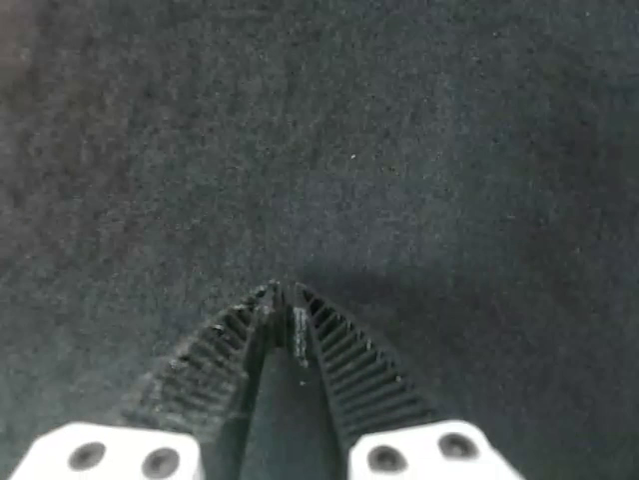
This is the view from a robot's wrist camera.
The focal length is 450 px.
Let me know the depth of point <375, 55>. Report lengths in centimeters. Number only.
13.4
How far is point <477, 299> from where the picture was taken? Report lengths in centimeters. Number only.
13.0
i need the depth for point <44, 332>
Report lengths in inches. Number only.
4.8
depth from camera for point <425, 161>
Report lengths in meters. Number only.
0.132
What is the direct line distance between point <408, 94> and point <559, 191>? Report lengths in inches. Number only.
2.1
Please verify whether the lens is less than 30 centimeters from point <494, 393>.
yep
